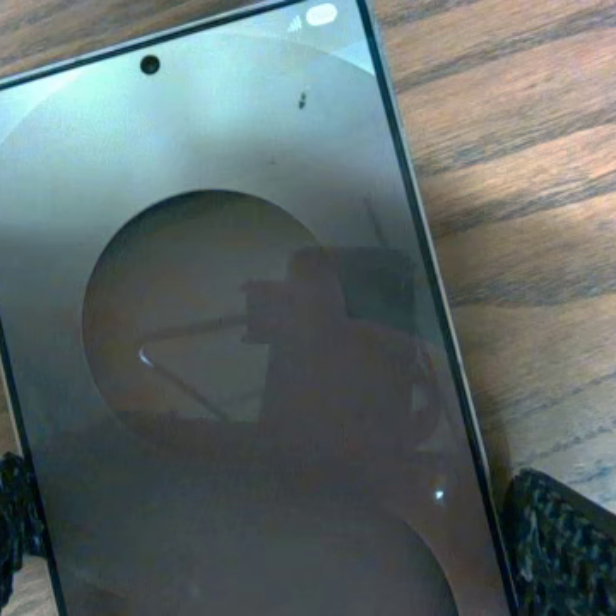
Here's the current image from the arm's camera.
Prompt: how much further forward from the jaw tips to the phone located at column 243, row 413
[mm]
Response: 10 mm

